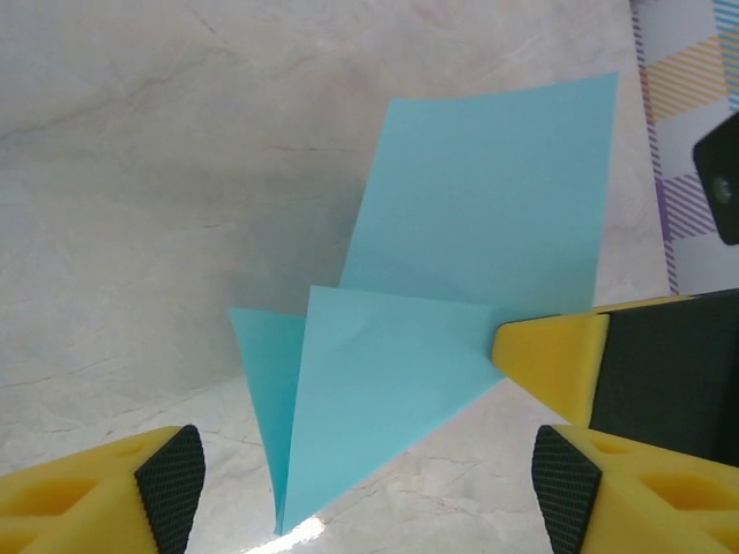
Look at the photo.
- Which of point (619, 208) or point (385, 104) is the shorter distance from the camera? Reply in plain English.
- Point (385, 104) is closest.
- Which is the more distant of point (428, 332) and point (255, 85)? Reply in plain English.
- I think point (255, 85).
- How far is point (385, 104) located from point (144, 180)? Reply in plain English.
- It's about 0.180 meters.
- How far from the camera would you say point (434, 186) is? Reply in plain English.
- Estimated at 0.195 meters.
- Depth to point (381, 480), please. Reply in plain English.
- Somewhere near 0.287 meters.
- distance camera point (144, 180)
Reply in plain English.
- Looks like 0.226 meters.
